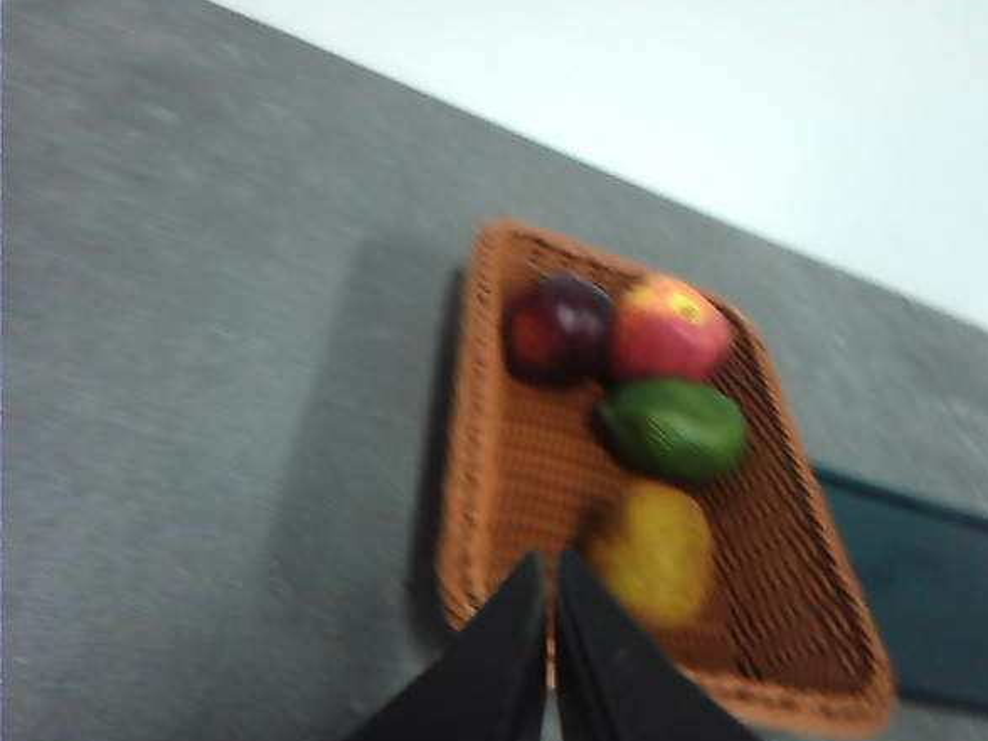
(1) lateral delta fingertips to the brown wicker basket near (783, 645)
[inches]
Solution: 4.1 inches to the right
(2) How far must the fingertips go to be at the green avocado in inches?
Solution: 10.9 inches
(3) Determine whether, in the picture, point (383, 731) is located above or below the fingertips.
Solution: below
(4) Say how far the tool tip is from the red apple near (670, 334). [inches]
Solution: 12.3 inches
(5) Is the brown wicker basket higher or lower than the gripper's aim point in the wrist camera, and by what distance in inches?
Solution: 6.3 inches down
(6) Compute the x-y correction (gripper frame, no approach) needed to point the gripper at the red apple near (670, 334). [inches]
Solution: 2.6 inches to the right, 1.9 inches down
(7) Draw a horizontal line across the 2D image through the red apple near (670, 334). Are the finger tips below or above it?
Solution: below
